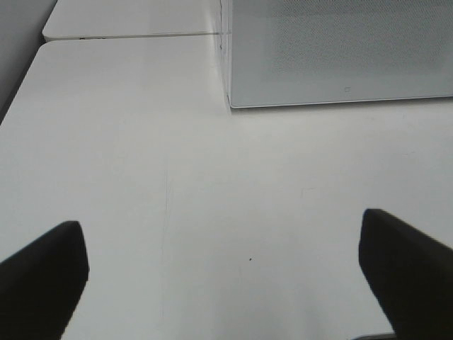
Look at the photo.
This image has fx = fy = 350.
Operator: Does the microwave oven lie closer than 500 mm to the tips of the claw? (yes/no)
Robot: yes
